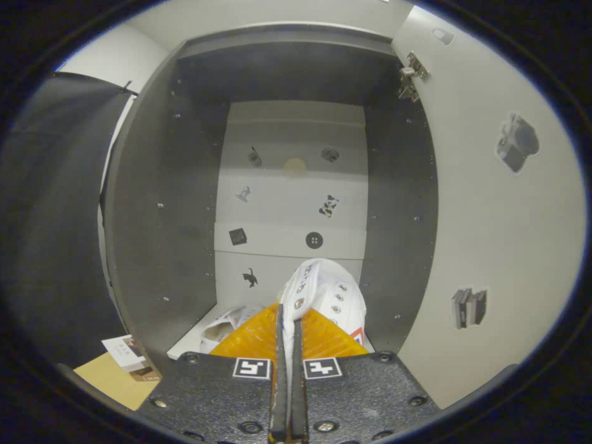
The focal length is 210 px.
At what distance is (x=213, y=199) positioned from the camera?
1.394 ft

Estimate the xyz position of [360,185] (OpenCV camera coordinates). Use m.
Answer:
(0.147, -0.094, 0.442)

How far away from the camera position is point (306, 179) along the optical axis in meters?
0.45

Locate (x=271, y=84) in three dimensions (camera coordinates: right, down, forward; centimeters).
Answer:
(-4.7, -34.3, 34.9)

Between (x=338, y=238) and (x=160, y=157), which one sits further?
(x=338, y=238)

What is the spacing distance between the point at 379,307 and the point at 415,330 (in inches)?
5.72

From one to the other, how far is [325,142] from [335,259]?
12.16 inches

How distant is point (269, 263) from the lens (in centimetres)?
44.3

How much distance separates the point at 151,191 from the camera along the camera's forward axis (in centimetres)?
21.5

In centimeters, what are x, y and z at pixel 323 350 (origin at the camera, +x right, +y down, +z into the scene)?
(1.5, 7.2, 8.1)

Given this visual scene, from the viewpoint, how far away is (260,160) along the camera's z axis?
445mm

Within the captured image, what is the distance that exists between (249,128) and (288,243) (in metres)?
0.33

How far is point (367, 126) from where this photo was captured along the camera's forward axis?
0.43 meters

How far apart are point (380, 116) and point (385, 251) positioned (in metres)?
0.30

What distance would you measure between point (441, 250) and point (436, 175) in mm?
88

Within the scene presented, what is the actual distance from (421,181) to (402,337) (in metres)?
0.22

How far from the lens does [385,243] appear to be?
0.33 metres

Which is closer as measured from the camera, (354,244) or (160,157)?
(160,157)

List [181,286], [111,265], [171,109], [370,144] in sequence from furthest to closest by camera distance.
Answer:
1. [370,144]
2. [181,286]
3. [171,109]
4. [111,265]

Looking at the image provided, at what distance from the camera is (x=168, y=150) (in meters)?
0.24

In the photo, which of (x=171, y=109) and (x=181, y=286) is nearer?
(x=171, y=109)

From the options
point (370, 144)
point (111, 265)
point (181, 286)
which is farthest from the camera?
point (370, 144)

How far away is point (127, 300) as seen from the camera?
0.531 feet
